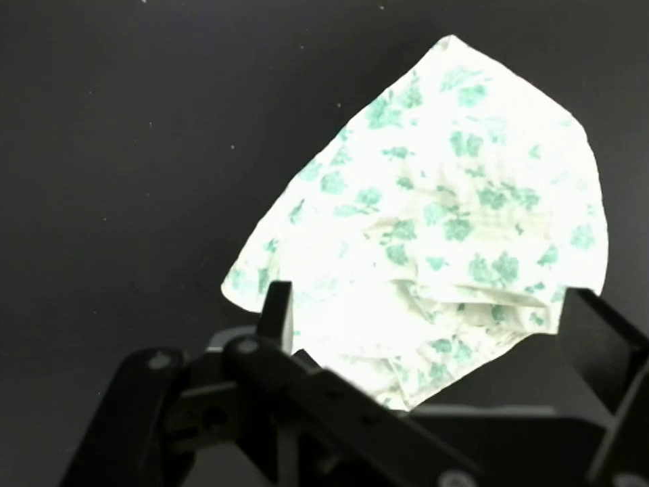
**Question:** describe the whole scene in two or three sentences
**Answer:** A white cloth with a green floral print lies on a dark, nearly black surface with a few light specks. It's spread out at the top and folded or wrinkled near the bottom. A black gripper with its jaws apart reaches in from the bottom of the view.

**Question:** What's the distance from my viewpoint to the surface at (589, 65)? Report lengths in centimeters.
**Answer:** Looks like 22.8 centimeters.

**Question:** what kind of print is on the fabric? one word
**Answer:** Floral

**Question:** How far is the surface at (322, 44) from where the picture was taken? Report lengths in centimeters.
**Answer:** Approximately 22.4 centimeters.

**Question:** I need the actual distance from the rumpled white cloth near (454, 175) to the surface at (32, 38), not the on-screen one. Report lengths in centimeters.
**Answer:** It comes to 20.1 centimeters.

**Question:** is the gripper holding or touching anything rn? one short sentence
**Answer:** The open jaws are around the lower part of the white and green cloth, but it's not clear whether they're touching it.

